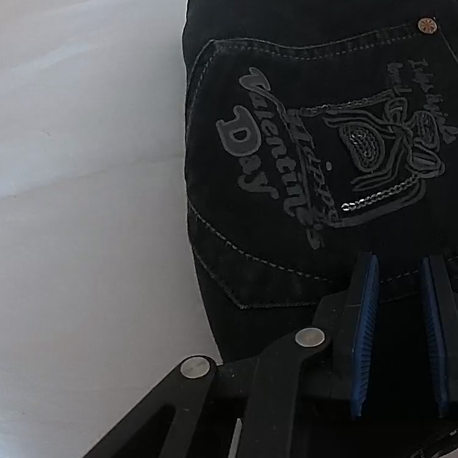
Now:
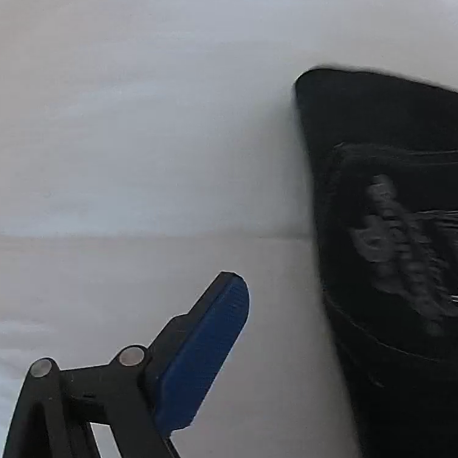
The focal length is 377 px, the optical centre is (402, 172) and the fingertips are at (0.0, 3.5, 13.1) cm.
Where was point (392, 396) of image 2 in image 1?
[258, 326]
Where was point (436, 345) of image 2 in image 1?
[319, 262]
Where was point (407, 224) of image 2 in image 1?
[283, 117]
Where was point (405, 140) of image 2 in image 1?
[294, 31]
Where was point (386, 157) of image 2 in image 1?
[267, 51]
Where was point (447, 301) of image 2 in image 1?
[331, 209]
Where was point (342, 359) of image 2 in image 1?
[199, 277]
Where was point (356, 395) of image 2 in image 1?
[215, 321]
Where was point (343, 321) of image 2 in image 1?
[200, 226]
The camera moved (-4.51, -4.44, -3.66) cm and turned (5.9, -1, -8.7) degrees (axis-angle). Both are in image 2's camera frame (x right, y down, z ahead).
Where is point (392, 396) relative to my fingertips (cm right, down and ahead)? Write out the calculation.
Same point in image 1: (258, 326)
Lens distortion: too large to triangulate
Estimated depth ≈ 13.5 cm
Right of the camera ≈ -0.4 cm
Down from the camera ≈ 9.2 cm
From the fingertips = (right, down, depth) - fingertips = (-0.4, 9.2, 13.5) - (0.0, 3.5, 13.1) = (-0.4, 5.7, 0.4) cm
If I closed now, would that point be between the fingertips? no
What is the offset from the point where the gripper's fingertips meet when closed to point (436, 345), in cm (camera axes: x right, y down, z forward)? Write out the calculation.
Same point in image 1: (319, 262)
Lens distortion: significant, but it mostly cancels in the depth
Corrected for the turn = (319, 262) rotated by (-5.9, 1, 8.7) degrees = (308, 290)
Parallax in x = 308 - 436 = -128 px
Pixels from centre = 308 - 402 = -94 px
Depth = (focal length * move right - pixels from centre * move ahead) / parallax = (377 * (-4.51) - (-94) * (-3.66)) / (-128) = (-1700.27 - 344.04) / (-128) = -2044.31 / (-128) = 16.0 cm
Right of the camera ≈ 1.6 cm
Down from the camera ≈ 7.9 cm
From the fingertips = (right, down, depth) - fingertips = (1.6, 7.9, 16.0) - (0.0, 3.5, 13.1) = (1.6, 4.4, 2.9) cm
If I closed now, would that point be between the fingertips? no
